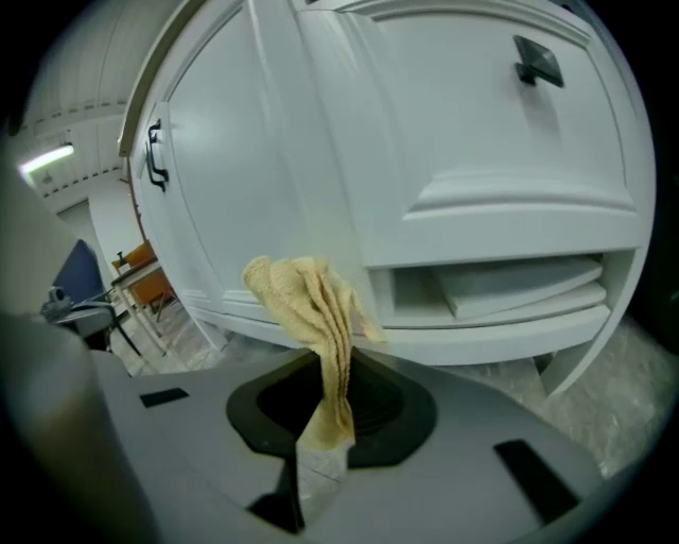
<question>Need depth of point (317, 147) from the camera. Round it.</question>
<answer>Roughly 9 centimetres from the viewpoint.</answer>
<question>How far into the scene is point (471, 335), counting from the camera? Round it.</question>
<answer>Depth: 12 centimetres.</answer>
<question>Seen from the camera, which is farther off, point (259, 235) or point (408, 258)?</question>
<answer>The more distant is point (259, 235).</answer>
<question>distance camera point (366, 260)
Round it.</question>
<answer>10 centimetres or so.</answer>
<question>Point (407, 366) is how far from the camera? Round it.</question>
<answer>It's about 7 centimetres away.</answer>
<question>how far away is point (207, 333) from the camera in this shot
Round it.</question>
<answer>The depth is 45 centimetres.</answer>
